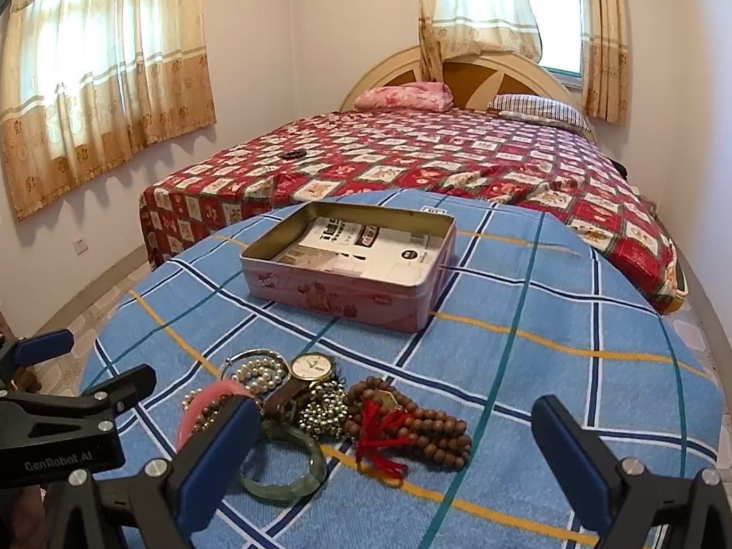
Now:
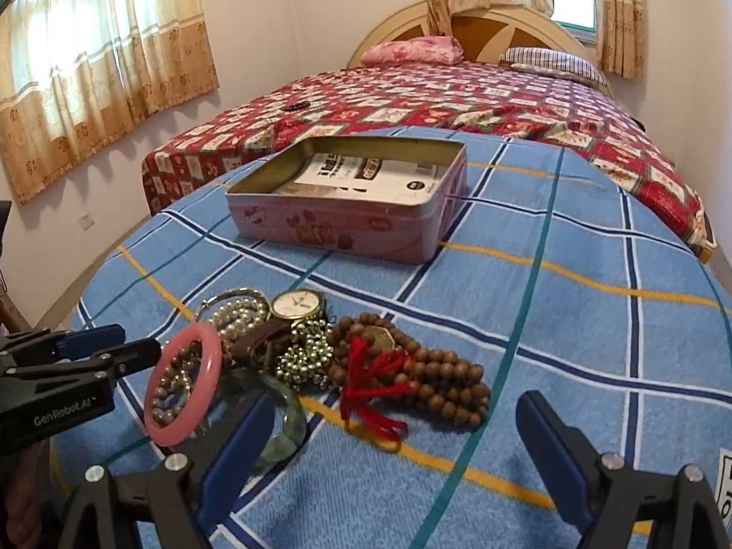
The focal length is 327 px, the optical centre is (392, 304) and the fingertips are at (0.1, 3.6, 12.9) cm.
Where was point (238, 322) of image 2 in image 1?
[260, 380]
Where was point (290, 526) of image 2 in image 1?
[319, 545]
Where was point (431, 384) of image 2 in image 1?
[426, 436]
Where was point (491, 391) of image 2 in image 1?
[472, 441]
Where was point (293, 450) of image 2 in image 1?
[317, 486]
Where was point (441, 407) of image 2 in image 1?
[434, 453]
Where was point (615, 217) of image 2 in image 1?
[586, 283]
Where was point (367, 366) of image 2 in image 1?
[377, 423]
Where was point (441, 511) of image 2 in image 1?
[435, 531]
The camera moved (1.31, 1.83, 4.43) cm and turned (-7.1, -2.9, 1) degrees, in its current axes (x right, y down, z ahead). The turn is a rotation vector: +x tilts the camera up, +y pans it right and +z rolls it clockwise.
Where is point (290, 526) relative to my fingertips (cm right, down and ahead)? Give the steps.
Match in image 1: (319, 545)
Lens distortion: large, but it has little effect on this depth
With the camera's turn undone = (319, 545) rotated by (7.1, 2.9, -1) degrees = (345, 487)
Shift in x = 345 - 290 = 55 px
Pixels from centre = 345 - 392 = -47 px
Depth = (focal length * move right - pixels from centre * move ahead) / shift = (327 * 1.31 - (-47) * 4.43) / 55 = (428.37 - (-208.21)) / 55 = 636.58 / 55 = 11.6 cm
Right of the camera ≈ -4.5 cm
Down from the camera ≈ 9.9 cm
Offset = (right, down, depth) - fingertips = (-4.5, 9.9, 11.6) - (0.1, 3.6, 12.9) = (-4.6, 6.3, -1.3) cm
If I closed now, would that point be between the fingertips? no
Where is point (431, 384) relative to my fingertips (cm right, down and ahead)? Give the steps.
Match in image 1: (426, 436)
Lens distortion: too large to triangulate
Depth ≈ 14.6 cm
Right of the camera = (x - centre x) * depth / focal length = (431 - 392) * 14.6 / 327 = 1.7 cm
Down from the camera = (y - centre y) * depth / focal length = (384 - 304) * 14.6 / 327 = 3.6 cm
Offset = (right, down, depth) - fingertips = (1.7, 3.6, 14.6) - (0.1, 3.6, 12.9) = (1.6, 0.0, 1.7) cm
If I closed now, would that point be between the fingertips? no
